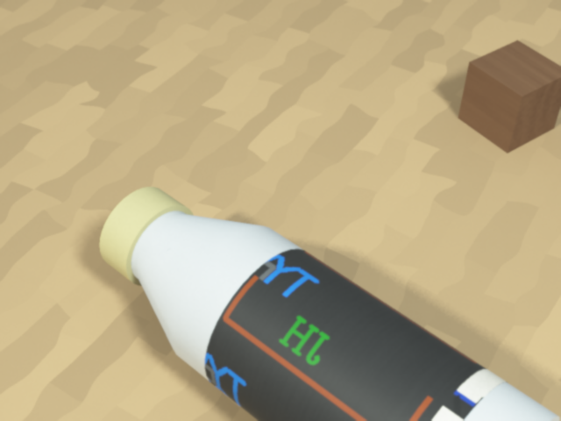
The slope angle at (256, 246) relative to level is 11°.
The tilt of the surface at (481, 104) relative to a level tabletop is 90°.
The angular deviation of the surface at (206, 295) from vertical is 51°.
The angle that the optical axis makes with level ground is 44°.
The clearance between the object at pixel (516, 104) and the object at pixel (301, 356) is 12.2 centimeters.
